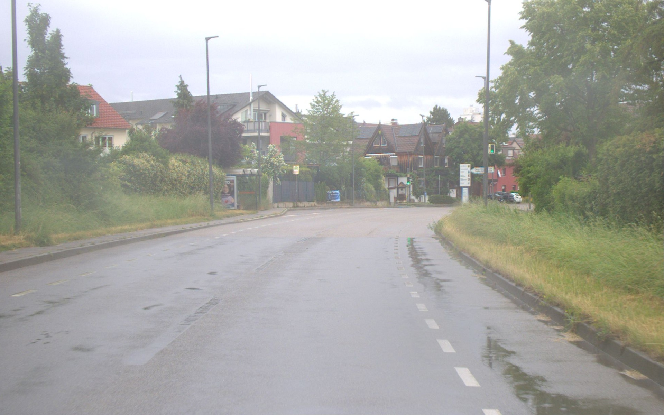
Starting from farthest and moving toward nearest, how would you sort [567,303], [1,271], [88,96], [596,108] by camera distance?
[596,108] > [88,96] > [1,271] > [567,303]

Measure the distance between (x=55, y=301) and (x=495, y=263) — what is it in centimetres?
950

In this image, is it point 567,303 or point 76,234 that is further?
point 76,234

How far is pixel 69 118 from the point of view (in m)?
40.3

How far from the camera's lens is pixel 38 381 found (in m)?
9.27

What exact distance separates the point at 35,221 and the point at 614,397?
21.8 meters

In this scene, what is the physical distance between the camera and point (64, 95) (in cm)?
4278

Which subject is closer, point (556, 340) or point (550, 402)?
point (550, 402)

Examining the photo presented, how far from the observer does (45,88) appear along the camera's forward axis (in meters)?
42.6

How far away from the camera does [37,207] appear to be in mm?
33516

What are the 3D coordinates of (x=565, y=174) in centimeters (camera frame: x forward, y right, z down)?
(5397, 1076, -133)

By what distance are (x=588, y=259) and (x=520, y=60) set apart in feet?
124

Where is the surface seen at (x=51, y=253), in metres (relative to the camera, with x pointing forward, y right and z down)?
(23.65, -5.57, 0.99)

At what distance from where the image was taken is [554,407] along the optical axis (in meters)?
8.35

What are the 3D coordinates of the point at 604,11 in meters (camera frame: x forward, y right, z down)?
(51.30, 11.89, -8.25)

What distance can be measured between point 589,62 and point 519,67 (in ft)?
13.3

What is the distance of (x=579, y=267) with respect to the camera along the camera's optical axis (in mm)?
17967

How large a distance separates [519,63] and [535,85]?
205 cm

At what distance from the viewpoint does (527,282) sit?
1755 cm

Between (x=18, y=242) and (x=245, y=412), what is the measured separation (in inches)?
748

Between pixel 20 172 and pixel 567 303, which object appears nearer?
pixel 567 303

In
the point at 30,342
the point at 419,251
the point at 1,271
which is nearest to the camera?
the point at 30,342

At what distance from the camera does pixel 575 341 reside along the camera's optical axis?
12.4m
